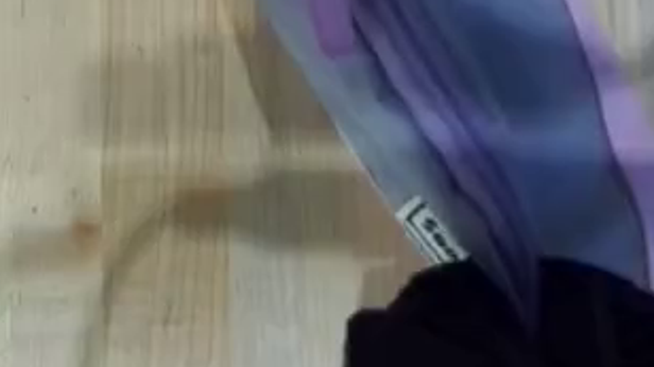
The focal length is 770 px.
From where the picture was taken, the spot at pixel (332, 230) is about 269 millimeters away.
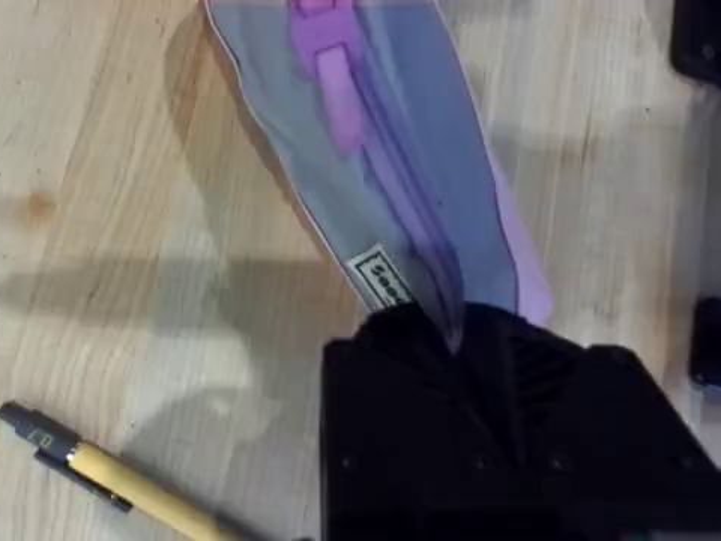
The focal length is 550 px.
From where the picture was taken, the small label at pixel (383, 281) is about 182 millimeters away.
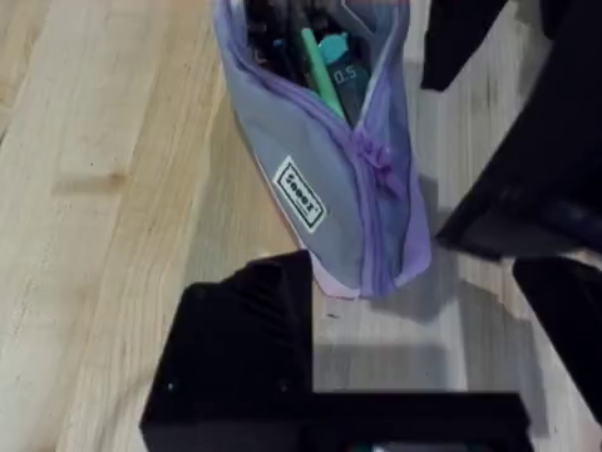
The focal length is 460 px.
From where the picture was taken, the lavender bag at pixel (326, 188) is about 227 millimeters away.
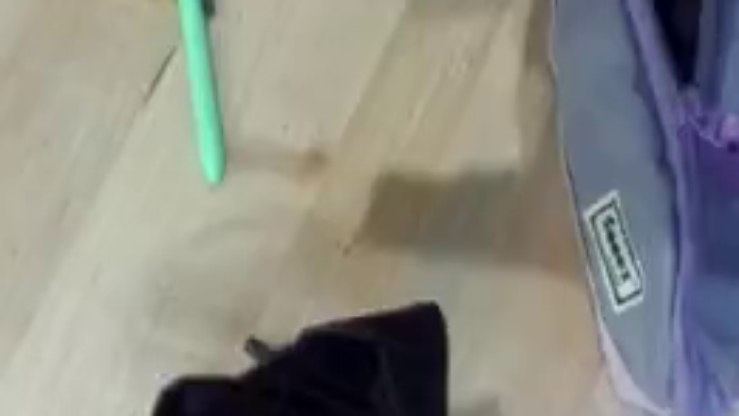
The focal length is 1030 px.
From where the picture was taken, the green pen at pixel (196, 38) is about 466 millimeters away.
